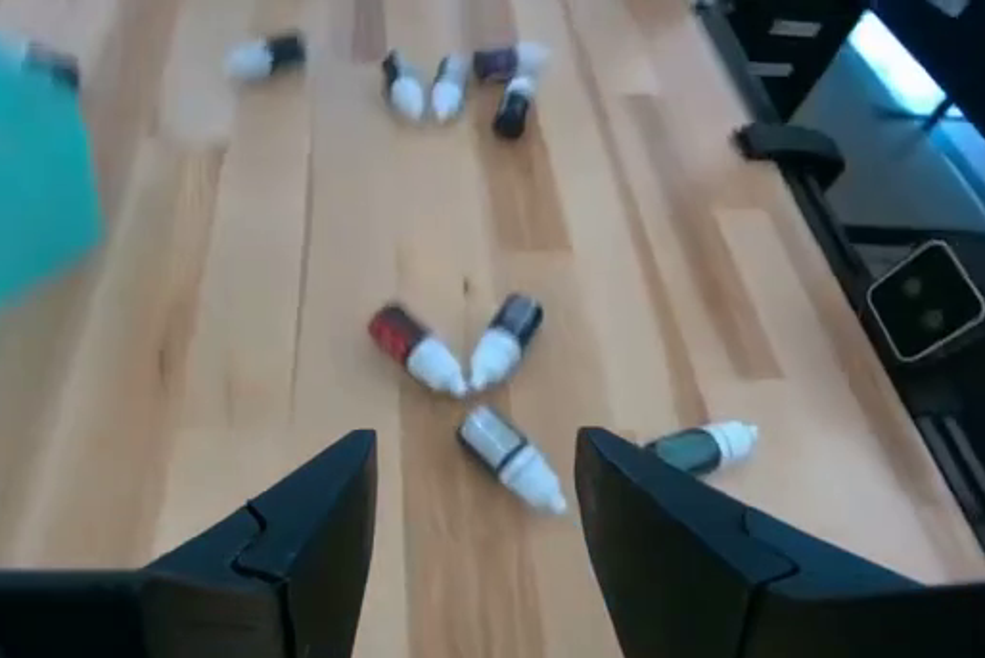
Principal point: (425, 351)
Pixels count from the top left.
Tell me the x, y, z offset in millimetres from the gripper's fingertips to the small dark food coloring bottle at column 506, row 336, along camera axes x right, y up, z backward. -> 25, 25, -150
